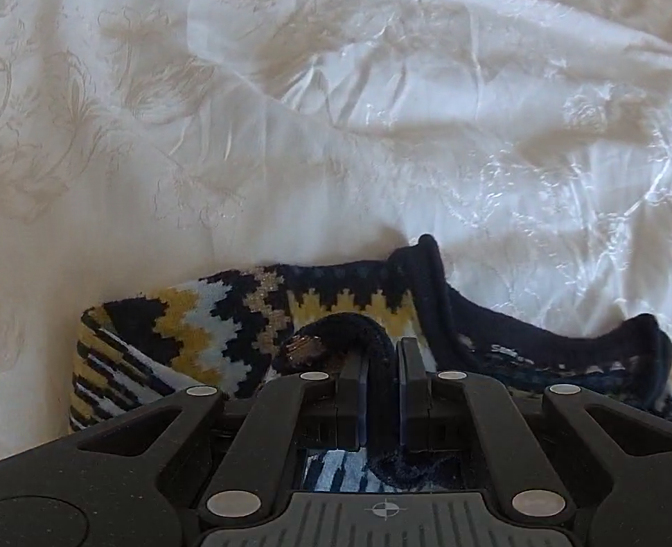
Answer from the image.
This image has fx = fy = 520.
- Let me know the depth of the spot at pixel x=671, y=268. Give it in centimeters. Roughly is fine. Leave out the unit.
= 33
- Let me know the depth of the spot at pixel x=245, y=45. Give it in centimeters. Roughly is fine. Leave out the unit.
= 33
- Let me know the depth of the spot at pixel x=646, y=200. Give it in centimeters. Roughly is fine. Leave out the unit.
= 38
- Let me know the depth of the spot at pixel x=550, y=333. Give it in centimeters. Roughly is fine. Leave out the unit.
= 28
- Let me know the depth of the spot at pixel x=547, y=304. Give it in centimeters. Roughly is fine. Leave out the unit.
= 29
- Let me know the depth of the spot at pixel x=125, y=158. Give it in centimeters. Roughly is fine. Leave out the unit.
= 23
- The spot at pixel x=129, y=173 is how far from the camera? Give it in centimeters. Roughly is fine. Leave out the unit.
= 23
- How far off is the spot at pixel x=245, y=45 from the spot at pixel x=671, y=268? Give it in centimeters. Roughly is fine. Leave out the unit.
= 35
